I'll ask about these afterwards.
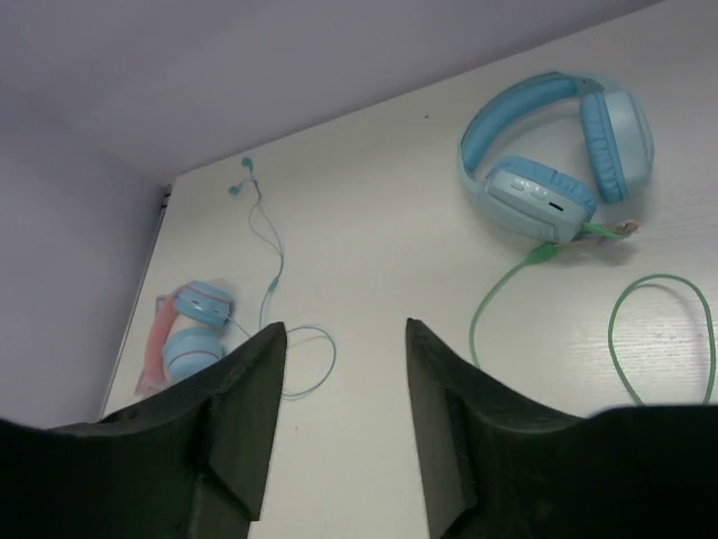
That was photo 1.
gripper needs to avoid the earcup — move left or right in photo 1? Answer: left
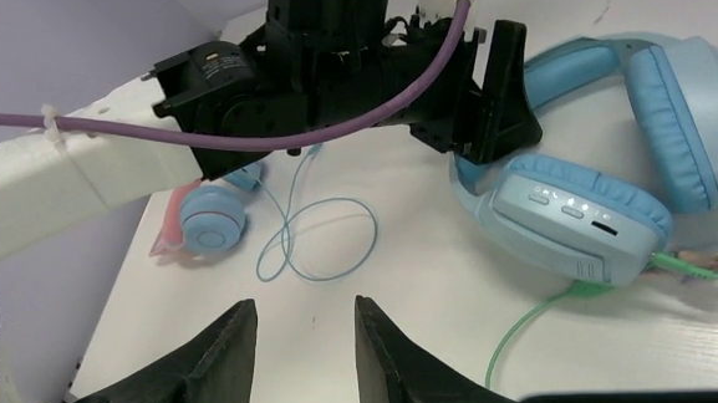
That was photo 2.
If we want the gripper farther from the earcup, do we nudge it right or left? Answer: right
